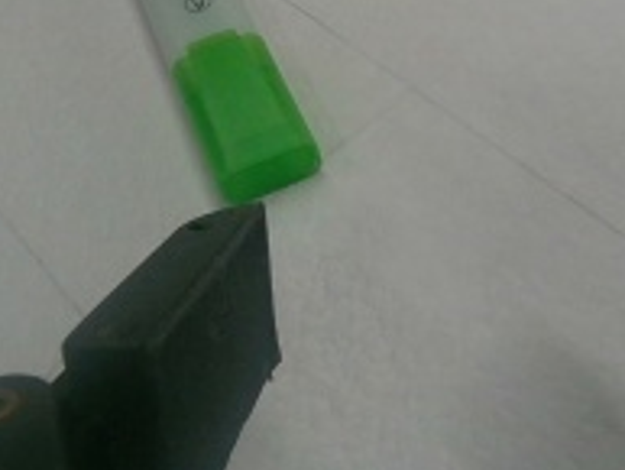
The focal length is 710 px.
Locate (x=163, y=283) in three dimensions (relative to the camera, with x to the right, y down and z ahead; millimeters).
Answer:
(-15, 5, 80)

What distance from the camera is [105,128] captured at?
7.54 inches

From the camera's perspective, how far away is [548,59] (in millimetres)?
177

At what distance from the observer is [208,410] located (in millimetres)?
80

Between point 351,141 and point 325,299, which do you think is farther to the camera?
point 351,141

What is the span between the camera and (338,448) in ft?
0.454

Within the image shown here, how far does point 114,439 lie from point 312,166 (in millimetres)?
102

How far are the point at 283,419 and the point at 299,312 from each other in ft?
0.074

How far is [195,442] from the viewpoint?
7.8 centimetres

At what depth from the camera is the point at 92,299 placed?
16.6 cm

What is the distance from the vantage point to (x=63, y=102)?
0.200 m

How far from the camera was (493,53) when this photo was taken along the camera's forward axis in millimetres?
181

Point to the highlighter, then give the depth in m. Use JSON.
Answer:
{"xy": [215, 47], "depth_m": 0.178}

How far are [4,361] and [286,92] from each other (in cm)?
8.3

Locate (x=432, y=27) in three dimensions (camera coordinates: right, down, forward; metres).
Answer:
(0.033, -0.057, 0.190)

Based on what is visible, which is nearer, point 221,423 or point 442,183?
point 221,423

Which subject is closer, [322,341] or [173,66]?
[322,341]

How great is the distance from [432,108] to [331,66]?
3.1cm
